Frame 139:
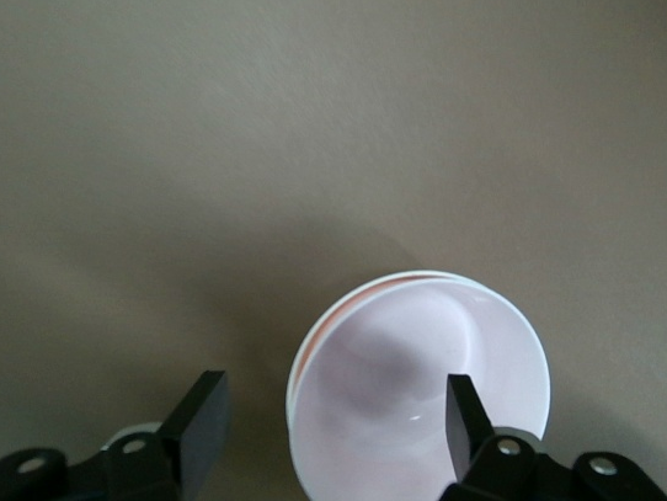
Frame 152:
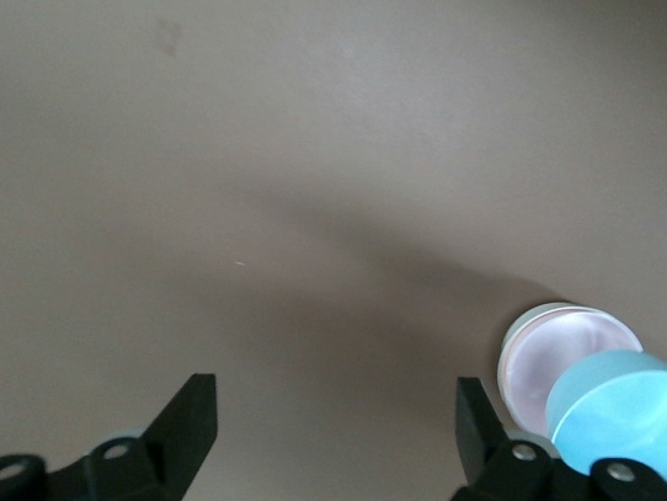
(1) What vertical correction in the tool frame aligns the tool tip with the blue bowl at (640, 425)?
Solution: Down: 103 mm.
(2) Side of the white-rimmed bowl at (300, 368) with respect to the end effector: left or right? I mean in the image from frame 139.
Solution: Left.
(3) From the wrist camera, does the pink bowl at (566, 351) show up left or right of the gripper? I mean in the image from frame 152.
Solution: Right.
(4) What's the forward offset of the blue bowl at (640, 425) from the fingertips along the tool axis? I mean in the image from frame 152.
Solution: About 160 mm.
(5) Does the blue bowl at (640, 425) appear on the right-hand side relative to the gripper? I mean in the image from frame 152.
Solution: Yep.
